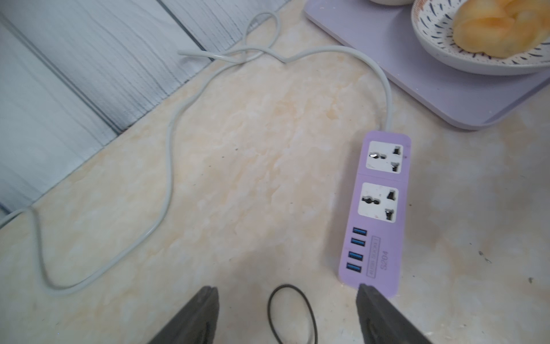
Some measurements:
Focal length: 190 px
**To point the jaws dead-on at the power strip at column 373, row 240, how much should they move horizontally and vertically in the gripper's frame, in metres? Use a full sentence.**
The sideways and vertical offset from the gripper's axis to the power strip at column 373, row 240 is 0.082 metres right and 0.032 metres down.

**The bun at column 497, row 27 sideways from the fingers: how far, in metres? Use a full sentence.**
The lateral shift required before the jaws line up with the bun at column 497, row 27 is 0.247 metres right.

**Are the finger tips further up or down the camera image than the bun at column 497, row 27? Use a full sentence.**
The finger tips are further down in the camera image.

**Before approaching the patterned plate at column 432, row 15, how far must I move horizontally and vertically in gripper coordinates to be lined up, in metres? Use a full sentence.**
To center the patterned plate at column 432, row 15 on the tool axis, the gripper moves 0.213 metres right and 0.154 metres up.

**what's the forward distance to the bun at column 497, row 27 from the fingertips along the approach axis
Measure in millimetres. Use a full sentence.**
Counting only the direction the gripper points, the bun at column 497, row 27 is ahead of the jaw tips by 200 millimetres.

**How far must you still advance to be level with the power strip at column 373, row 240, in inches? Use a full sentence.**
The forward offset of the power strip at column 373, row 240 from the gripper's fingertips along the approach axis is 2.4 inches.

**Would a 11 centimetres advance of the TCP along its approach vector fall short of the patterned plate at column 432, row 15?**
Yep

